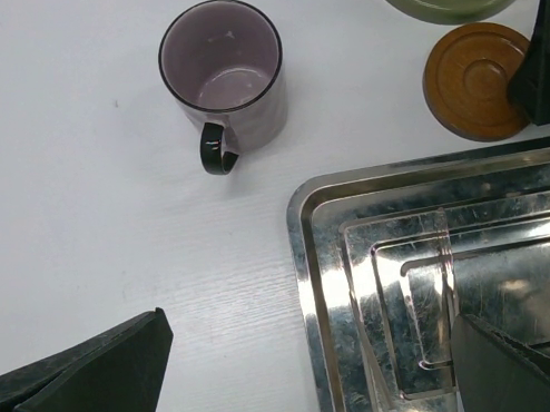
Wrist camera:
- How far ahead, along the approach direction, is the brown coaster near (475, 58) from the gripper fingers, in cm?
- 33.2 cm
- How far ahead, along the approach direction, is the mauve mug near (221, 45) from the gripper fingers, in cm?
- 29.7 cm
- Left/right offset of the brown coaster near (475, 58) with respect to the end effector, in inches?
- 5.2 in right
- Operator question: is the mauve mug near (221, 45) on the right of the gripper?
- Nope
